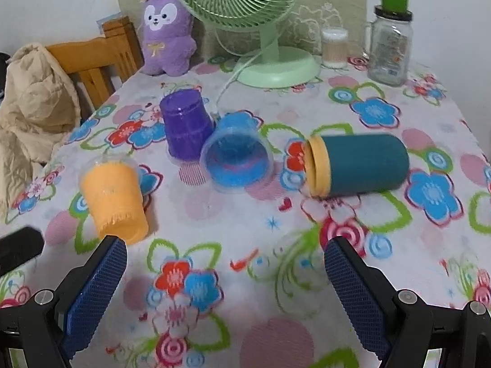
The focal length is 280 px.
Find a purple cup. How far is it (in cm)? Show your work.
Pixel: (185, 125)
Endpoints: (181, 88), (197, 162)
Span in pixels = sqrt((197 - 181)^2 + (162 - 88)^2) = 76 px
Real span ≈ 9.7 cm
Distance from the camera = focal length * real span / span in pixels = 280 * 9.7 / 76 = 35.7 cm
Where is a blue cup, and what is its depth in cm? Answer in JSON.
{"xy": [237, 156], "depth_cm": 35.2}
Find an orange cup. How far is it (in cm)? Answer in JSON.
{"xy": [113, 201], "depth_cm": 25.6}
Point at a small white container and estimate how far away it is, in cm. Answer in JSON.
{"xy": [334, 48], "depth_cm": 48.3}
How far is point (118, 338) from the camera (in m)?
0.202
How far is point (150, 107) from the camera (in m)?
0.502
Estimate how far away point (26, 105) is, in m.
0.618
